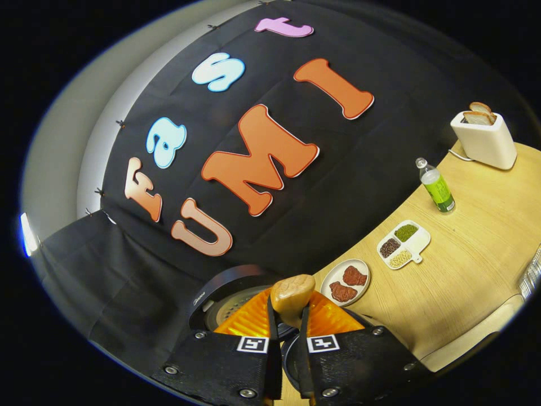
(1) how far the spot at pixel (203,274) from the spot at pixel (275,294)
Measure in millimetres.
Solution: 1058 millimetres
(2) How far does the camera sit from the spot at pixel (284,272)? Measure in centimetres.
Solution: 84.8 centimetres
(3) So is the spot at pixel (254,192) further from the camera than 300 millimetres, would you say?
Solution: yes
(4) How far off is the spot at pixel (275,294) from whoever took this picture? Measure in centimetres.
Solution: 10.5 centimetres
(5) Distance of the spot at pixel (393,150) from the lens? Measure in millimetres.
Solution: 528 millimetres
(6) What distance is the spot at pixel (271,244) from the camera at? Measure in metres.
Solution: 0.783 metres
